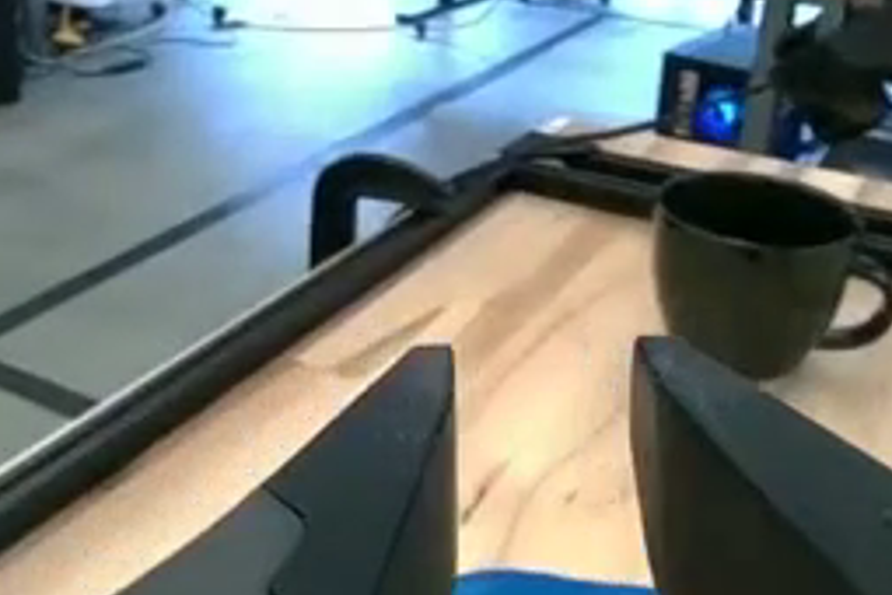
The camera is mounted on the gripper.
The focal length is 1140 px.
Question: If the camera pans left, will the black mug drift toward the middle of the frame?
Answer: No.

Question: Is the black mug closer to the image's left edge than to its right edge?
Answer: No.

